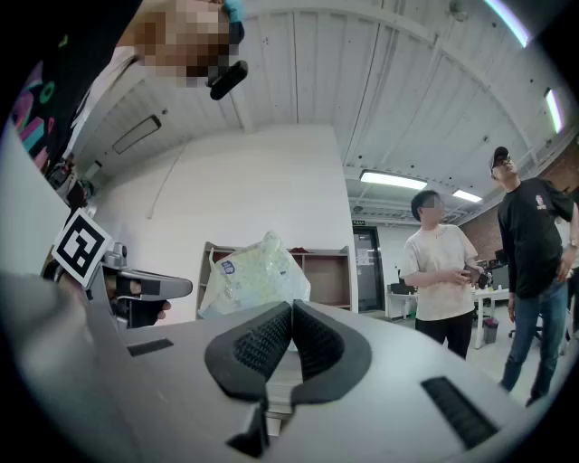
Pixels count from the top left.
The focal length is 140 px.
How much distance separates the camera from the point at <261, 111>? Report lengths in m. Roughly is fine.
About 0.94 meters.
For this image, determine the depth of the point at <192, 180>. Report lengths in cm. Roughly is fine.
The point at <192, 180> sits about 84 centimeters away.
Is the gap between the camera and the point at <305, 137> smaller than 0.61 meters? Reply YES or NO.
NO
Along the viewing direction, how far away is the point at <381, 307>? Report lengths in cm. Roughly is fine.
Its depth is about 225 centimeters.
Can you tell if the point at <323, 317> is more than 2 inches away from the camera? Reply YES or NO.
YES
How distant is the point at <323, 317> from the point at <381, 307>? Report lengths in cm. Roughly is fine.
It's about 316 centimeters.
